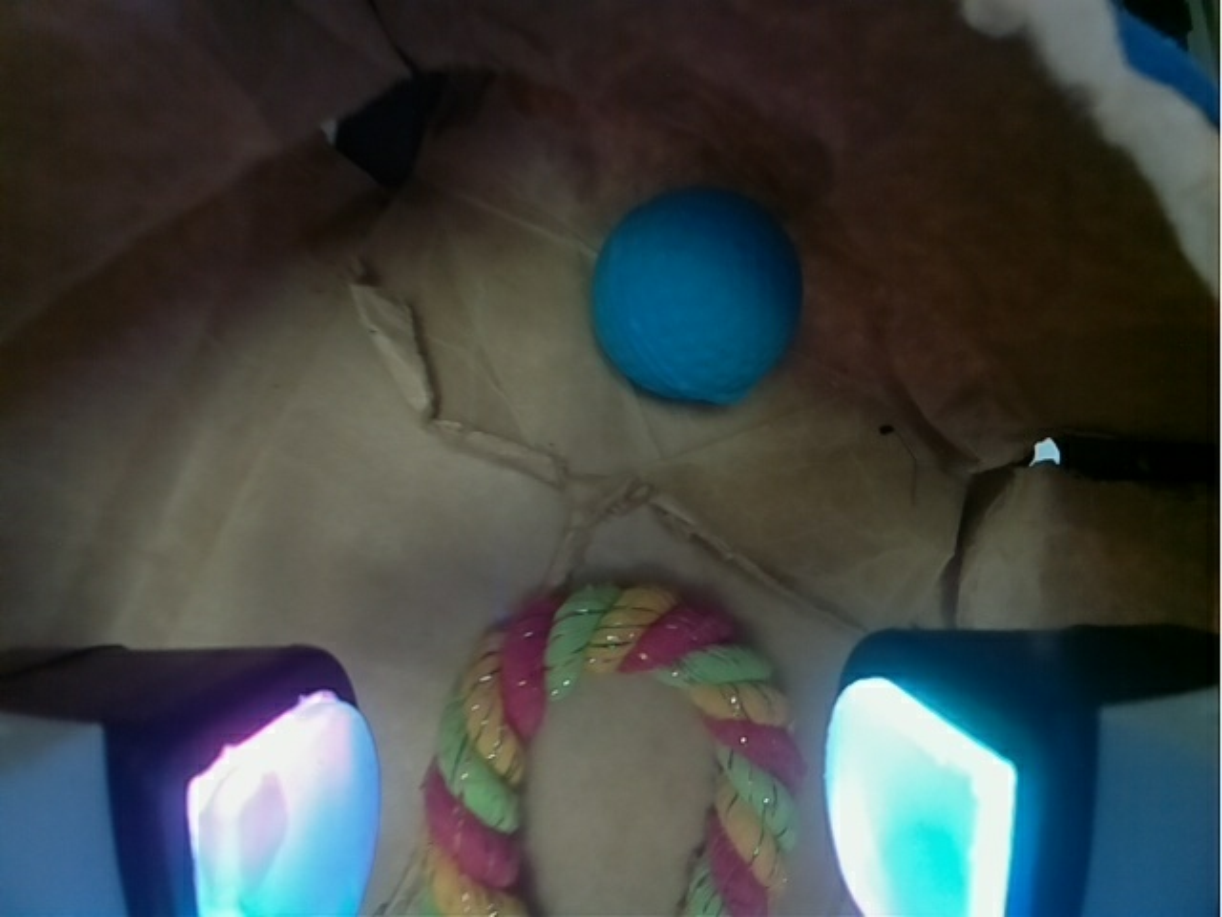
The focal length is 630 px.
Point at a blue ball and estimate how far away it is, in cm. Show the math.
Position in the image: (697, 272)
Edge pixels: (697, 188), (697, 400)
Size in pixels = 400 - 188 = 212 px
Actual size ≈ 3.9 cm
Depth = focal length × actual size / size in pixels = 630 × 3.9 / 212 = 11.6 cm
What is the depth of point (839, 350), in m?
0.146
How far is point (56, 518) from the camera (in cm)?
10.8
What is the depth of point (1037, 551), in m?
0.131
